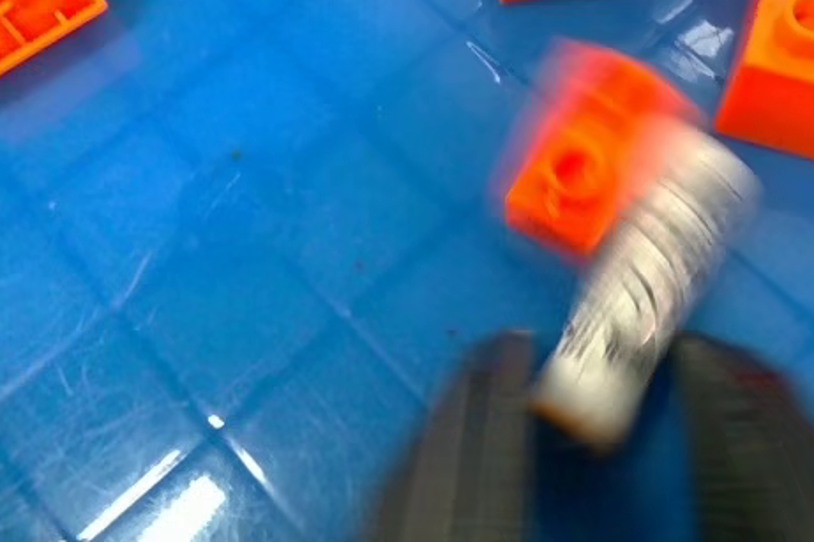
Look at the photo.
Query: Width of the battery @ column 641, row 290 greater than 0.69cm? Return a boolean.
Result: True
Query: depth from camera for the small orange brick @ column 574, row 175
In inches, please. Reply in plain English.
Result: Along the camera's viewing axis, the small orange brick @ column 574, row 175 is 4.3in out.
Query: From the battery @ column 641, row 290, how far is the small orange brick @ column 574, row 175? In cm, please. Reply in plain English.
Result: Going straight from the battery @ column 641, row 290 to the small orange brick @ column 574, row 175 covers 2.2cm.
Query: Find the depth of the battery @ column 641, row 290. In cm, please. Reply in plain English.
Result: From the viewpoint of this photo, the battery @ column 641, row 290 is 10.2cm away.
